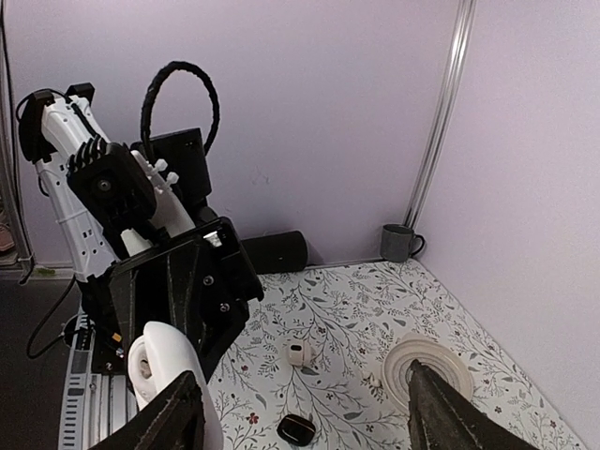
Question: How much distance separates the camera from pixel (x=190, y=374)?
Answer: 89 millimeters

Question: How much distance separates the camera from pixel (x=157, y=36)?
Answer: 477 millimeters

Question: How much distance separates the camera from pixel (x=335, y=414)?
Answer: 445 millimeters

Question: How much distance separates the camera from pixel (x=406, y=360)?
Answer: 549 millimeters

